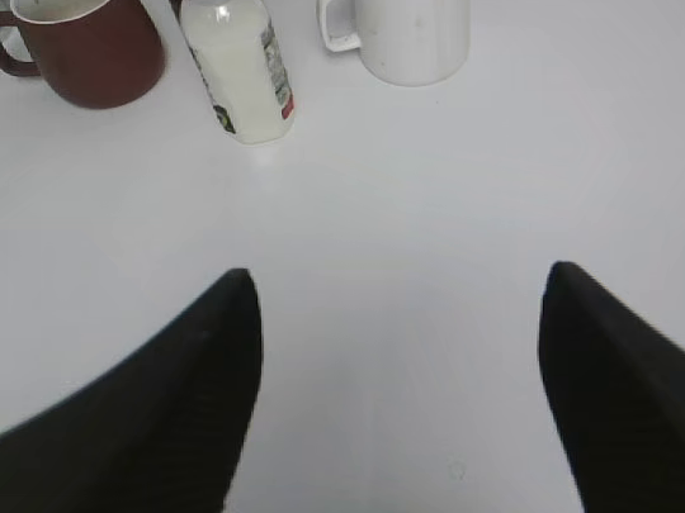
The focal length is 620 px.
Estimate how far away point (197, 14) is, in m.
0.37
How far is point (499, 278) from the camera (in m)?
0.38
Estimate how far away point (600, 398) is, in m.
0.09
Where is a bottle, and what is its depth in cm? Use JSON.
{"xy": [226, 25], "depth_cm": 37.2}
